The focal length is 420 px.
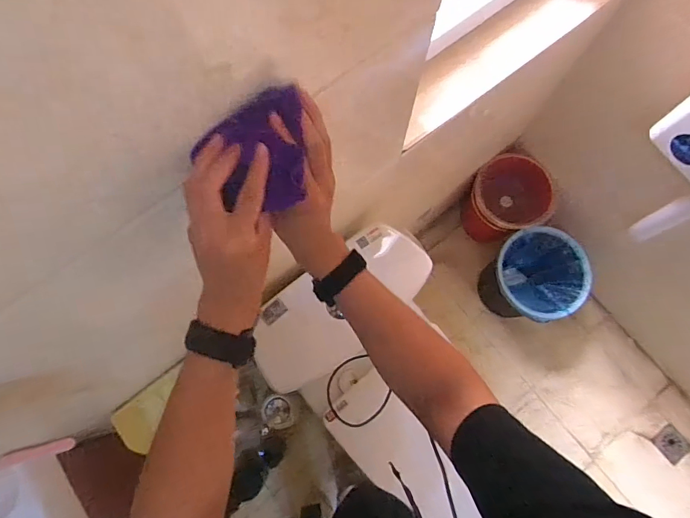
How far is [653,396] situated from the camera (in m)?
1.600

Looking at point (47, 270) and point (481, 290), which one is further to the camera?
point (481, 290)

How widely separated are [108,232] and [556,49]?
1116 millimetres

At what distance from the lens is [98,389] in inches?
22.07

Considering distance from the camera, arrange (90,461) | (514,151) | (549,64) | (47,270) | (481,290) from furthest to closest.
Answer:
(481,290), (514,151), (549,64), (90,461), (47,270)

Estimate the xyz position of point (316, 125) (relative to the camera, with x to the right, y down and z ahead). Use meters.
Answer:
(-0.024, -0.116, 0.370)

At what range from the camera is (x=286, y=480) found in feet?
4.281

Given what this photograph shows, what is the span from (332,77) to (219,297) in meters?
0.224

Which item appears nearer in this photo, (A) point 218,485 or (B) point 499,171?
(A) point 218,485

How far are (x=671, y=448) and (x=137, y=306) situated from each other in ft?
6.292

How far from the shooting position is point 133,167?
1.044 feet

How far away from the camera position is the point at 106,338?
21.68 inches

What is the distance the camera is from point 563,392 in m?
1.450

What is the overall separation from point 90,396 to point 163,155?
1.297 ft

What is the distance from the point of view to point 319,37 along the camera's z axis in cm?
34.3

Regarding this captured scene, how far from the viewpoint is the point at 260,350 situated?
132.2 cm

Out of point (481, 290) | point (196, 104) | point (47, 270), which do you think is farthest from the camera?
point (481, 290)

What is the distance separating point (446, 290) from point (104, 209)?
4.172 feet

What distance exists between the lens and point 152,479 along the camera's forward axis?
353mm

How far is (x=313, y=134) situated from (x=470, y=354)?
4.298ft

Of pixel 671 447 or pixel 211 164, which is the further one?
pixel 671 447

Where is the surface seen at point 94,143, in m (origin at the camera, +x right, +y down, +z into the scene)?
(-0.164, -0.075, 0.278)

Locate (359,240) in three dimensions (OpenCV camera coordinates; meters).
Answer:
(0.027, -0.035, 0.807)
